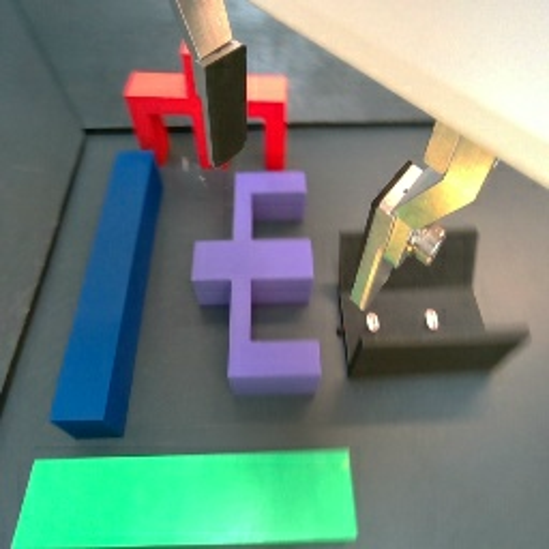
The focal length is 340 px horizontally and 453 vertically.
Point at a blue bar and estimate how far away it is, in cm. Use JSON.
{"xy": [95, 384], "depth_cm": 23.1}
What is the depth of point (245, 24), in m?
0.373
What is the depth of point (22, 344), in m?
0.284
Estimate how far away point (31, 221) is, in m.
0.313
